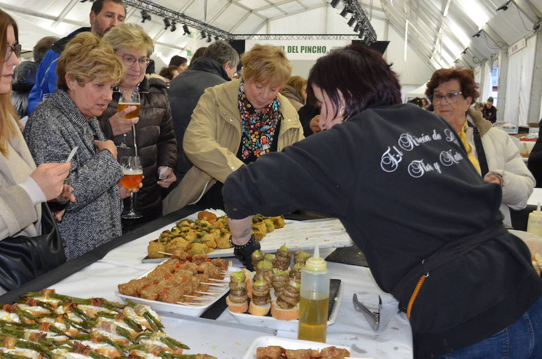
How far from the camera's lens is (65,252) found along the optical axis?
2.43m

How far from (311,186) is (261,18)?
90.1 feet

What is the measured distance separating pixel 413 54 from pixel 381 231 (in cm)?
2967

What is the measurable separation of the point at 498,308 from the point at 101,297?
1344mm

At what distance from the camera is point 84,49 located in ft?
8.54

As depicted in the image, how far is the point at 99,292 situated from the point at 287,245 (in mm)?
904

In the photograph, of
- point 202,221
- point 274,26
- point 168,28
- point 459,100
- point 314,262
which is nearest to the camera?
point 314,262

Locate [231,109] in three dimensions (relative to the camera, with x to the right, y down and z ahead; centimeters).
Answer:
(-26, -47, 348)

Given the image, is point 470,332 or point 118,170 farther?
point 118,170

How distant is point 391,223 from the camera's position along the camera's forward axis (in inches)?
64.1

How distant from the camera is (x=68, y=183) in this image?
2.37m

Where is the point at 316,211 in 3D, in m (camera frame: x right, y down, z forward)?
(0.14, 0.10, 1.61)

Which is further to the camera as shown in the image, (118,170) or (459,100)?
(459,100)

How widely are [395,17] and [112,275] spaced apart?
77.4 feet

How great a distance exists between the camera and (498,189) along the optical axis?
5.82 feet

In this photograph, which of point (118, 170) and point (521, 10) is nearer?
point (118, 170)

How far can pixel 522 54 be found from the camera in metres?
13.8

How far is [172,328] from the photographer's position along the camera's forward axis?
1.71 m

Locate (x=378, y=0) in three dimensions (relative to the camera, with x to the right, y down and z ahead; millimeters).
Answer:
(4900, -8238, 24497)

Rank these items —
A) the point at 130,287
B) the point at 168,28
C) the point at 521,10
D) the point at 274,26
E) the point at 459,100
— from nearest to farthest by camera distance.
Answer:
1. the point at 130,287
2. the point at 459,100
3. the point at 521,10
4. the point at 168,28
5. the point at 274,26

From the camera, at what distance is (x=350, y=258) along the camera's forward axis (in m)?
2.56

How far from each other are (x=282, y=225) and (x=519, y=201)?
1.76m

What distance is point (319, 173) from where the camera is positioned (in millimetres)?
1580
